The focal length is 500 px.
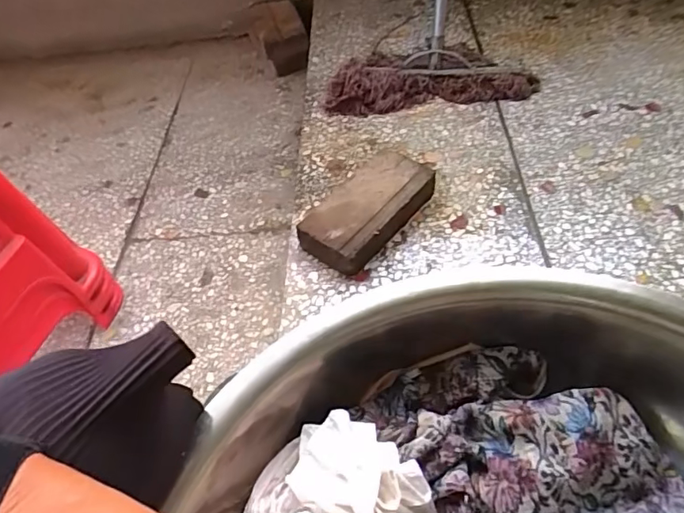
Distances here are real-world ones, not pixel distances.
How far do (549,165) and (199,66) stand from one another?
3.182 ft

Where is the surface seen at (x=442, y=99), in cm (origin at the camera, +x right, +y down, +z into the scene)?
(19.7, -30.7, 97.7)

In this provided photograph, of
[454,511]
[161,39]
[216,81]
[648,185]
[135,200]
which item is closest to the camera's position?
[454,511]

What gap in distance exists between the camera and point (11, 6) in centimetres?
129.9

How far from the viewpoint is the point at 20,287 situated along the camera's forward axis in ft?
2.224

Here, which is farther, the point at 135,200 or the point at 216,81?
the point at 216,81

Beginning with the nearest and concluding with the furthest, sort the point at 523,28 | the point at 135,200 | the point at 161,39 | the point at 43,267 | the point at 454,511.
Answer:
1. the point at 454,511
2. the point at 43,267
3. the point at 135,200
4. the point at 523,28
5. the point at 161,39

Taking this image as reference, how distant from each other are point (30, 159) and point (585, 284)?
3.764ft

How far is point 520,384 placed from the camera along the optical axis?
54.7cm

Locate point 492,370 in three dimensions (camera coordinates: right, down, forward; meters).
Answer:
(0.160, 0.120, 0.529)

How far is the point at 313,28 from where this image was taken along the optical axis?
47.15 inches

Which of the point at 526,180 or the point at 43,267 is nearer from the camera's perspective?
the point at 43,267

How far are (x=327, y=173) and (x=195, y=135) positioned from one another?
1.441 feet

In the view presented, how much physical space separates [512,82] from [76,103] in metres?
1.036

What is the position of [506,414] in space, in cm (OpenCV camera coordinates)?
(16.6, 15.9, 50.4)

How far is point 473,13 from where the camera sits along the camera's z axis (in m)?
1.202

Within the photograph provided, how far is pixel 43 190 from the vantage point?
1.048 m

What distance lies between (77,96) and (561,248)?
1194 mm

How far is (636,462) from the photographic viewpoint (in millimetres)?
476

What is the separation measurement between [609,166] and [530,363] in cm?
45.2

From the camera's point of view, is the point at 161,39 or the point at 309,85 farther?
the point at 161,39

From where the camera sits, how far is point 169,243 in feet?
3.076

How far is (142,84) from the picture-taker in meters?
1.273
